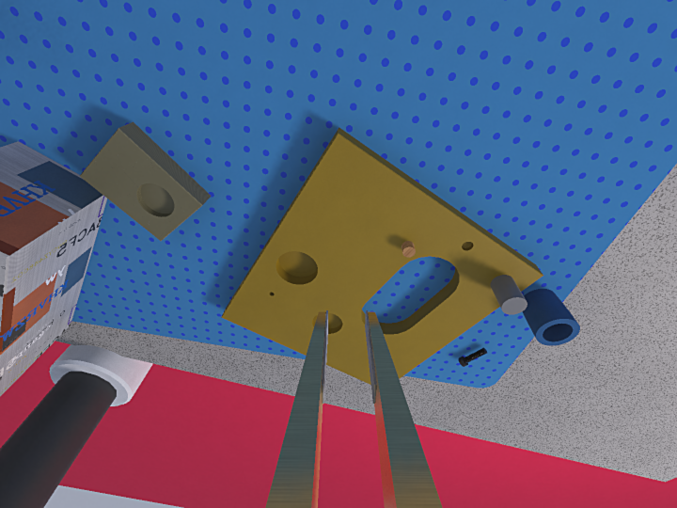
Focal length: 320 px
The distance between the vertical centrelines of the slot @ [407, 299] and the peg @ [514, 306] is 73 mm.
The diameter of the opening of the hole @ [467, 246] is 8 mm.
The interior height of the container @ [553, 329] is 30 mm.
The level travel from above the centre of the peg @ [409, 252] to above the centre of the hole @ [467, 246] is 42 mm.
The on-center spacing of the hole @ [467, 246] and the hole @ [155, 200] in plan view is 223 mm.
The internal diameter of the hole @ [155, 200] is 26 mm.
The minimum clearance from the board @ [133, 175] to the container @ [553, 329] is 265 mm.
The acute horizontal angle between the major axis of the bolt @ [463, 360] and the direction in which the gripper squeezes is 48°.
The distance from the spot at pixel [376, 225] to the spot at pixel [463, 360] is 182 mm.
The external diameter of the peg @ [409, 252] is 9 mm.
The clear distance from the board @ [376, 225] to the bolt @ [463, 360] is 34 mm.
